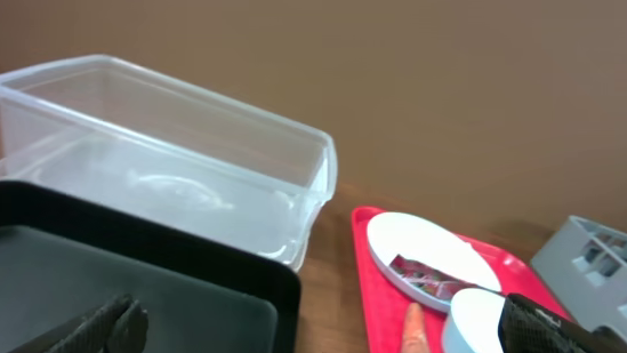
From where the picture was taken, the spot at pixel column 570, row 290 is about 53.6cm away.
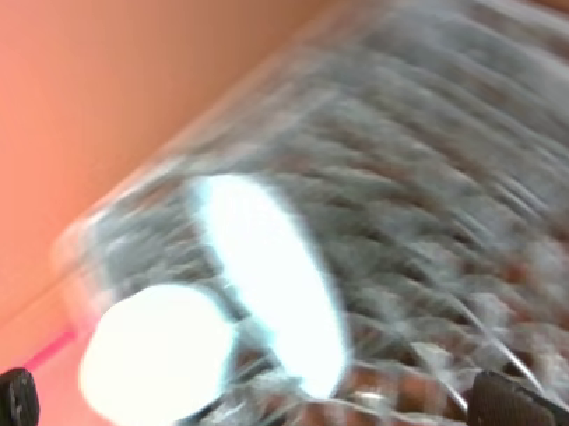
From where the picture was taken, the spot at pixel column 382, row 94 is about 48.1cm away.
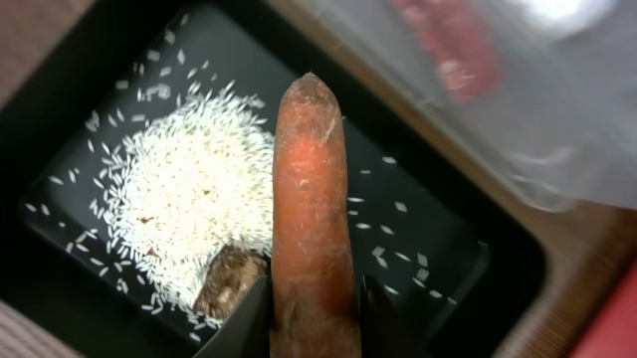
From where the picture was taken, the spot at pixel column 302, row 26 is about 19.5cm away.
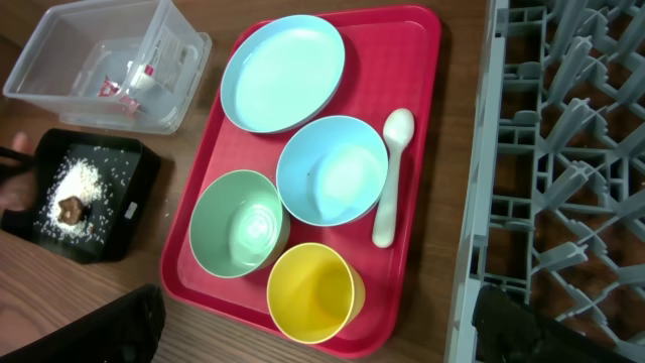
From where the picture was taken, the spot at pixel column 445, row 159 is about 34.1cm away.
